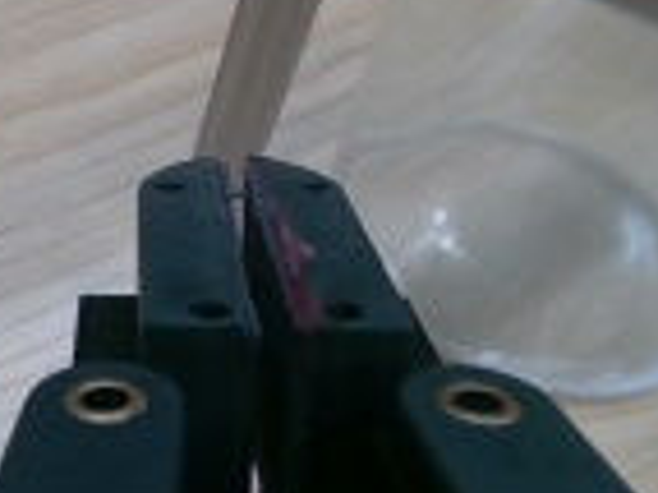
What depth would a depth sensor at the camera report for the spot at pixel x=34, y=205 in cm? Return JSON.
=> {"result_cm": 18.7}
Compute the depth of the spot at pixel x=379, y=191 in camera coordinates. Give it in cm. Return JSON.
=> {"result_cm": 17.9}
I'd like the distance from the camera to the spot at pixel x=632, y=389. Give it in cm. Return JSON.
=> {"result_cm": 19.1}
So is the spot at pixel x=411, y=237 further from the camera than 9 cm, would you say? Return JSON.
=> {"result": true}
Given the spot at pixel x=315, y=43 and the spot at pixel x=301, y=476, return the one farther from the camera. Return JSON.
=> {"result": "spot at pixel x=315, y=43"}
